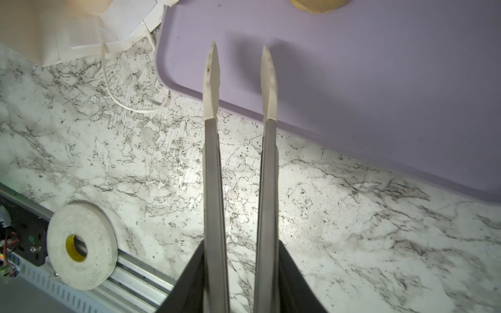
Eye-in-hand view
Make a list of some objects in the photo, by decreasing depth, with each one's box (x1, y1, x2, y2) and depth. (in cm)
1. white tape roll: [47, 203, 118, 290], 26.8 cm
2. purple tray: [156, 0, 501, 203], 16.5 cm

